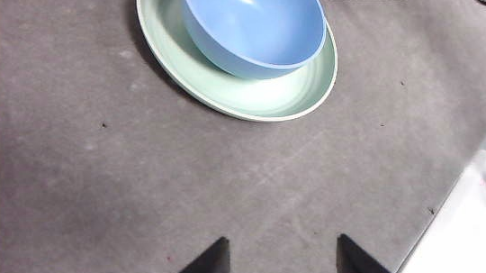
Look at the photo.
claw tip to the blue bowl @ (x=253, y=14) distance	35 cm
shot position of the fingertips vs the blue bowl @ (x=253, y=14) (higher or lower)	lower
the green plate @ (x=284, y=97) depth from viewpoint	40 cm
